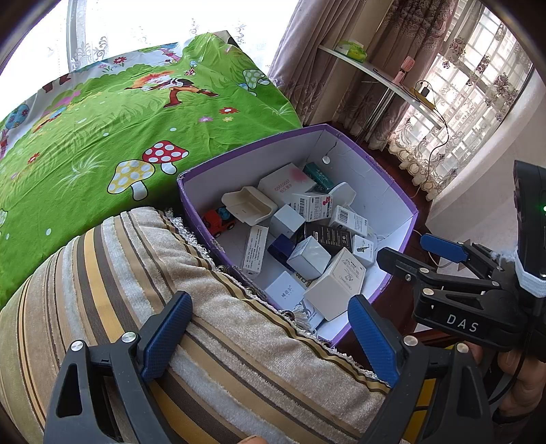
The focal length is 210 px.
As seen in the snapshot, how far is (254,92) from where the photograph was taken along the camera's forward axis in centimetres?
36.0

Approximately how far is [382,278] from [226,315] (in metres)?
0.212

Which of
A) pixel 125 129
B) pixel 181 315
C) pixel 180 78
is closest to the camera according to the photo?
pixel 181 315

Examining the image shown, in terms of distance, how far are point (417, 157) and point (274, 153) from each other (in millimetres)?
1506

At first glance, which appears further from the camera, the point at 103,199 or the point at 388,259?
the point at 103,199

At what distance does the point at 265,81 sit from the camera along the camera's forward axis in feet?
1.150

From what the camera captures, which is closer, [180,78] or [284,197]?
[284,197]

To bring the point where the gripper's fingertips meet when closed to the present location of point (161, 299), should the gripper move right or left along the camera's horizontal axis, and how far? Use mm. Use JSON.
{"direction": "left", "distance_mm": 53}

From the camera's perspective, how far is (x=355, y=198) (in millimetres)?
398

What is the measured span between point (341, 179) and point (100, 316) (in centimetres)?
42.7

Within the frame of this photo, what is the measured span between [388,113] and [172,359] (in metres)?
1.697

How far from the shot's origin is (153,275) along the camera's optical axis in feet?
0.334

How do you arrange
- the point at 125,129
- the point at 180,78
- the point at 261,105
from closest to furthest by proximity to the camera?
1. the point at 125,129
2. the point at 261,105
3. the point at 180,78

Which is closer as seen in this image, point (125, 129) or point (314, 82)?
point (125, 129)

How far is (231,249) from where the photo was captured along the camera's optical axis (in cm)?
30.5

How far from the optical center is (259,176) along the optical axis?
345mm

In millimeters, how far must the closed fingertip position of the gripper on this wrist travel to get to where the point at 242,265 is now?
154

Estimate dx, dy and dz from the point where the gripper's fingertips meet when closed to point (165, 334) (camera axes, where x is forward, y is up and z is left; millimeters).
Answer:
(-60, -5, 42)

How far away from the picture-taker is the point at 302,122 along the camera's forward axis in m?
1.176

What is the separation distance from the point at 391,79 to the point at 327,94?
0.490m

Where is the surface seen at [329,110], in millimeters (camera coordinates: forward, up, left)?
(1319, 929, -443)

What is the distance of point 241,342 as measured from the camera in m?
0.084

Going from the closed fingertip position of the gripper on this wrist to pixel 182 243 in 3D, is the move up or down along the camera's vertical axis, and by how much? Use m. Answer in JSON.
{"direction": "up", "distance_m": 0.030}

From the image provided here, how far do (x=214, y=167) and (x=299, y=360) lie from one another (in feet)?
0.755

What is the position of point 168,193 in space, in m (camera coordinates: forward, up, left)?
(0.222, 0.049, 0.118)

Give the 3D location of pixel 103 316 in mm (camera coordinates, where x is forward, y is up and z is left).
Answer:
(72, -39, 80)

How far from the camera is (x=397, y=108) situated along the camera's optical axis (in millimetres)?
1078
